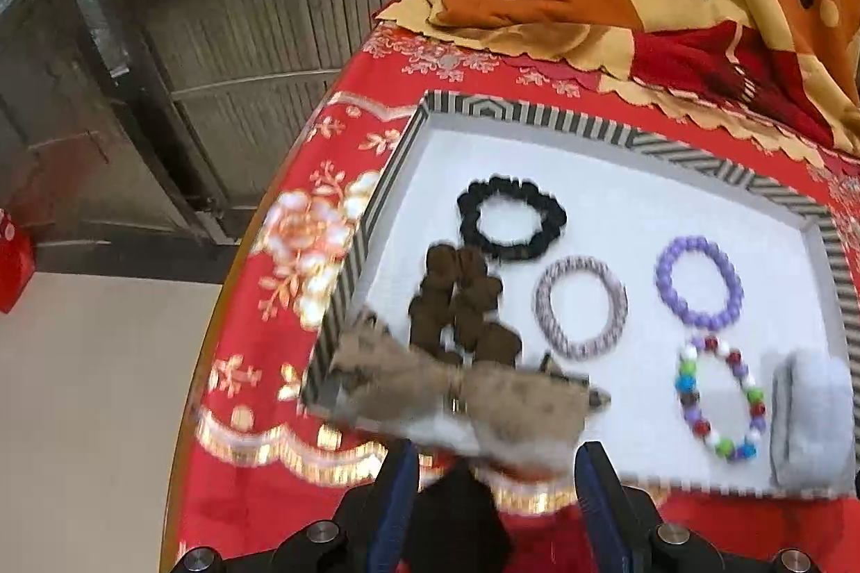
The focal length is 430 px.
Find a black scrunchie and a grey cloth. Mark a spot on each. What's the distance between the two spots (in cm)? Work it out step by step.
Black scrunchie: pixel (498, 187), depth ≈ 25.3 cm
Grey cloth: pixel (814, 416), depth ≈ 19.4 cm
Difference in the image plane ≈ 22.9 cm
Depth difference = 25.3 − 19.4 = 5.9 cm
Total distance = √(difference in the image plane² + depth difference²) = √(22.9² + 5.9²) = 23.6 cm
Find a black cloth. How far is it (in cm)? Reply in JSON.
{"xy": [456, 547], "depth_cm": 16.3}
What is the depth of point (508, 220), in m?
0.258
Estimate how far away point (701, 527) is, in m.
0.200
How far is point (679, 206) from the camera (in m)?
0.277
